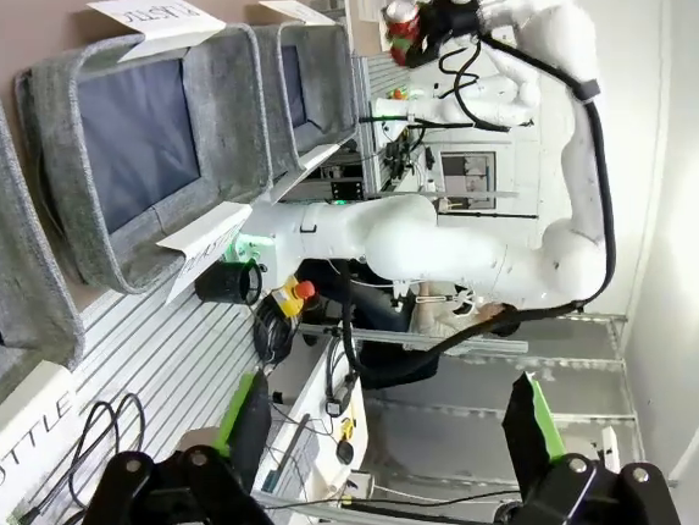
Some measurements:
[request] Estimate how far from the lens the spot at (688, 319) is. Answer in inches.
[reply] About 100.7 in.
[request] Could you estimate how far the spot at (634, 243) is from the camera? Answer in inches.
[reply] About 136.0 in.
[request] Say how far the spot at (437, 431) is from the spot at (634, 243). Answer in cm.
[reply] About 245.9 cm.
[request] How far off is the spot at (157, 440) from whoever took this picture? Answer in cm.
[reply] About 68.5 cm.
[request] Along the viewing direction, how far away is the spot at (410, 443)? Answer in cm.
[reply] About 303.2 cm.
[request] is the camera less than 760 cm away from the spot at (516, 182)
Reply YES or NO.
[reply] YES.
